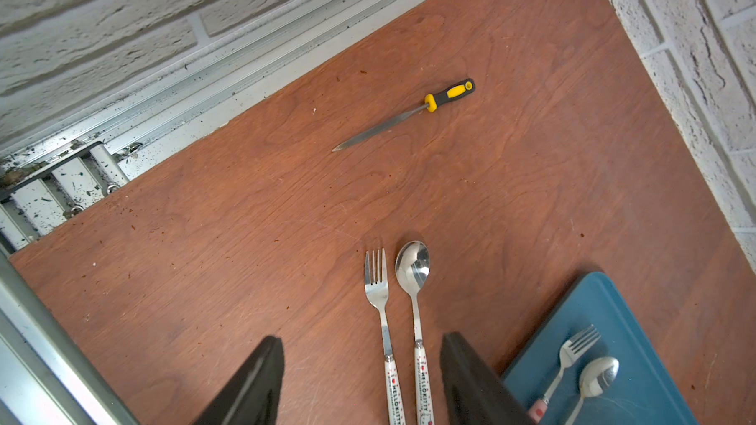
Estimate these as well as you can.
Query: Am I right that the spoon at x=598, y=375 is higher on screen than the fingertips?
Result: No.
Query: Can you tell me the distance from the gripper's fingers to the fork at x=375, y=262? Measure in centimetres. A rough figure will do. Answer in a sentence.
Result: The fork at x=375, y=262 sits 19 cm from the gripper's fingertips.
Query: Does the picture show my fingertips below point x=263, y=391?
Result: No.
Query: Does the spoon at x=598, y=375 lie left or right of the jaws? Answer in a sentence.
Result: To center on the spoon at x=598, y=375, the arm must translate right.
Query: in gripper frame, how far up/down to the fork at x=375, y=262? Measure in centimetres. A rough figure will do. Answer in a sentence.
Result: The up/down move of the end effector in its own frame that lines it up with the fork at x=375, y=262 is 11 cm down.
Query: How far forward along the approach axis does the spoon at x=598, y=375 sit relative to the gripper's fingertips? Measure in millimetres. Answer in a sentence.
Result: The gripper's remaining advance to be level with the spoon at x=598, y=375 is 128 mm.
